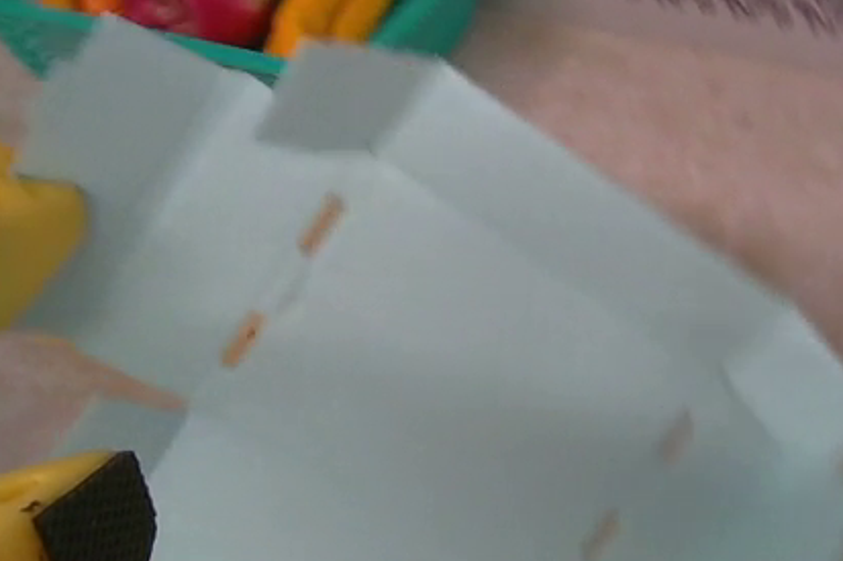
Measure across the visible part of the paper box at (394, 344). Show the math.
Actual span ≈ 23.0 cm
Edges: (76, 344), (821, 344)
Span in pixels = 821 - 76 = 745 px
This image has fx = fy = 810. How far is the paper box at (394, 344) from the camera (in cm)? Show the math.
Distance from the camera = focal length * actual span / span in pixels = 810 * 23.0 / 745 = 25.0 cm
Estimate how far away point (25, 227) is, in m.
0.193
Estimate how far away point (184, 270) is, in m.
0.239
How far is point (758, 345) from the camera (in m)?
0.269
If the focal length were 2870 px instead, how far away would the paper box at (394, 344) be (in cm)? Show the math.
Distance from the camera = focal length * actual span / span in pixels = 2870 * 23.0 / 745 = 88.6 cm
